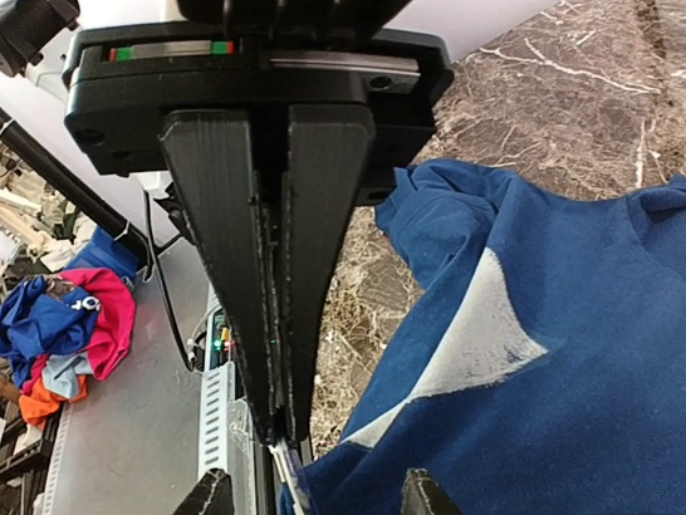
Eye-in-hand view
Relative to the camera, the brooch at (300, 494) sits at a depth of 9.8 cm.
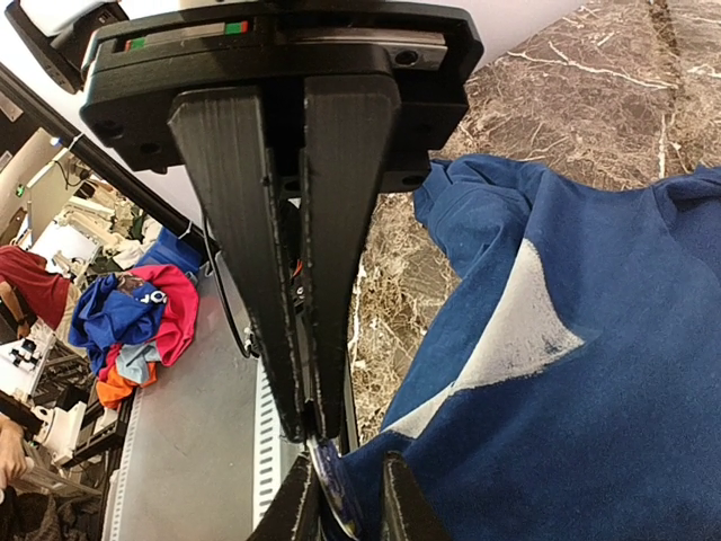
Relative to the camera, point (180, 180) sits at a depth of 64.3 cm.
